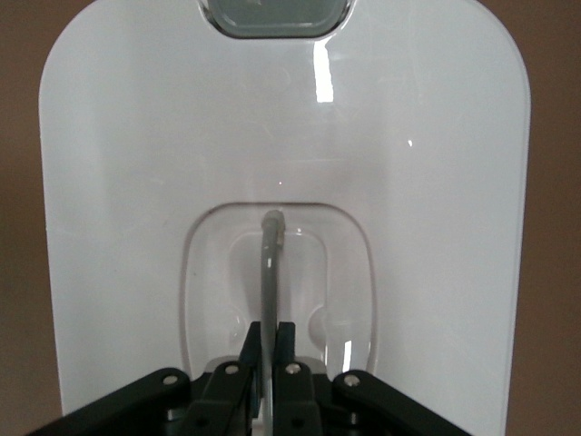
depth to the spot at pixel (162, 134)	6.3 inches
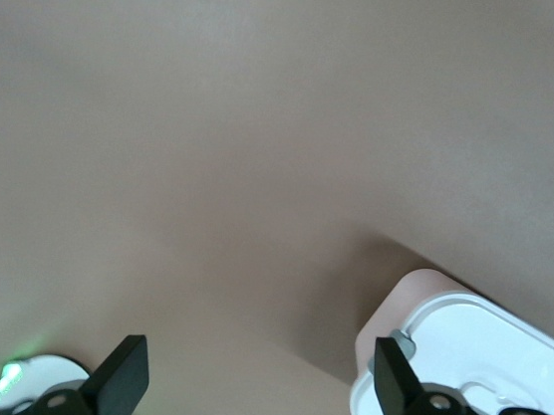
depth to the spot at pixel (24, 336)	25.6 inches
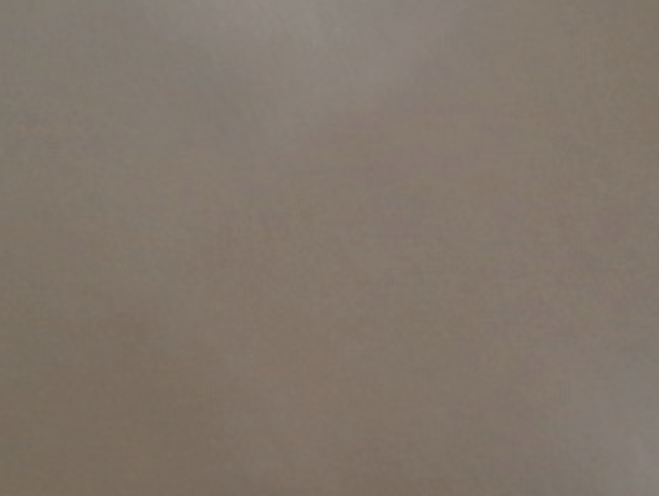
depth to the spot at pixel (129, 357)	18.6 inches
